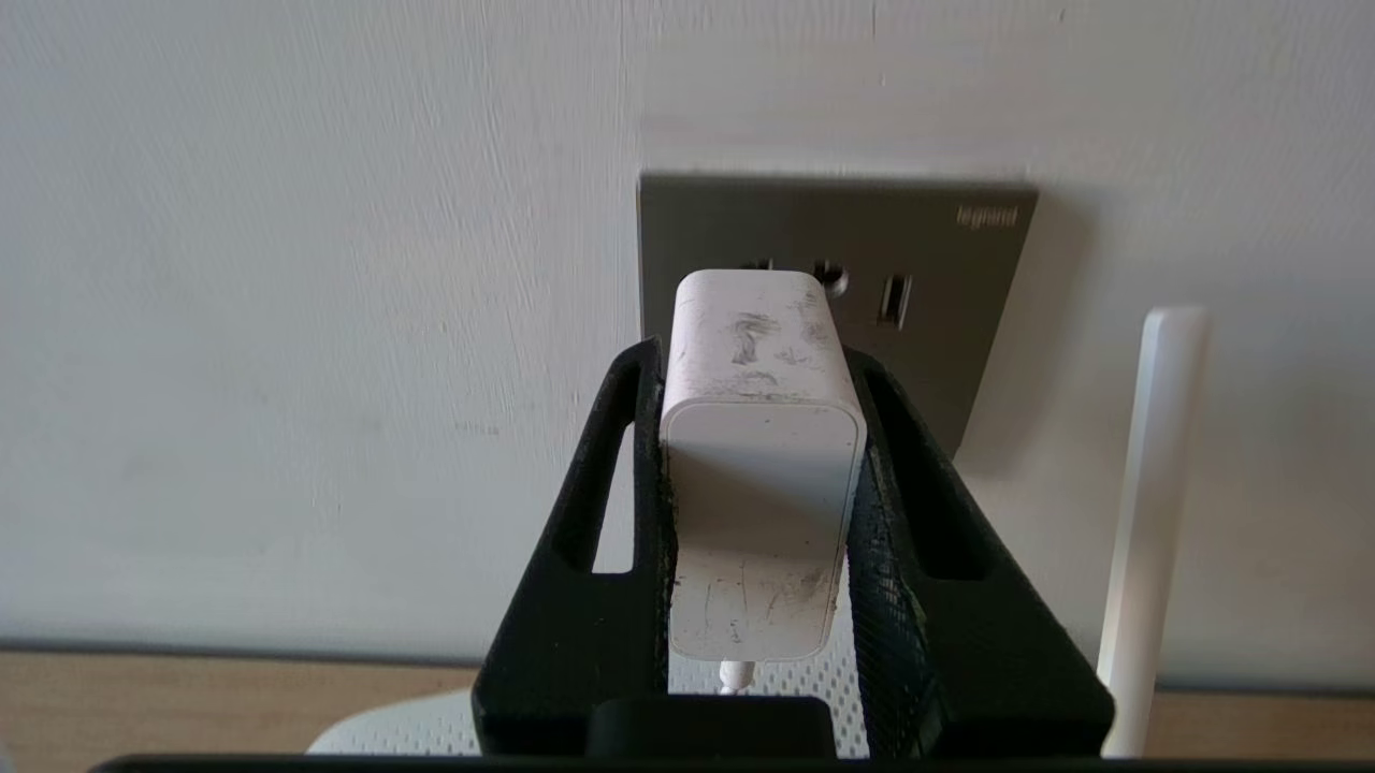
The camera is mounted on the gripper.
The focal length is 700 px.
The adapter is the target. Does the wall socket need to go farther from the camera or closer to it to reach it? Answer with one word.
Closer.

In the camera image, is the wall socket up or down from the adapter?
Up.

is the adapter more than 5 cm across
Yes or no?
No.

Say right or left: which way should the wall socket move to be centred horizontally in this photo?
Left.

